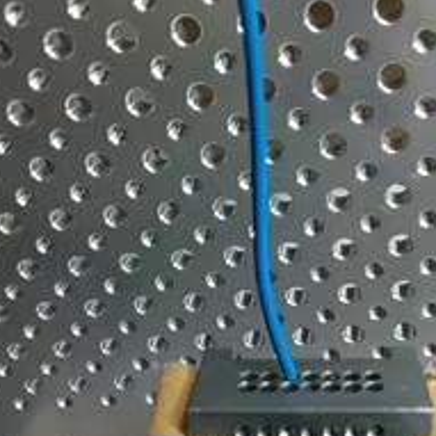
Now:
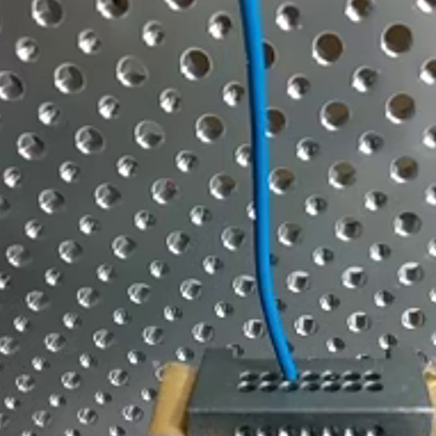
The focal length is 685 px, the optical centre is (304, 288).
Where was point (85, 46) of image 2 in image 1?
out of view
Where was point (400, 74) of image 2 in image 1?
out of view
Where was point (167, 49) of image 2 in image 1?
out of view
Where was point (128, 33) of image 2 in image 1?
out of view
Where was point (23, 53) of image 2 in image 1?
out of view
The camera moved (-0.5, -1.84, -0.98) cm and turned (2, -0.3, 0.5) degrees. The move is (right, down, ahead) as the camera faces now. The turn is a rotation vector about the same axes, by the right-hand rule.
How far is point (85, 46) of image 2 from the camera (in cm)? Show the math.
In image 1: out of view, so can't triangulate
Depth by eye ≈ 20.5 cm
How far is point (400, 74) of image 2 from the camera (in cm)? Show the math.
In image 1: out of view, so can't triangulate
Depth by eye ≈ 20.4 cm
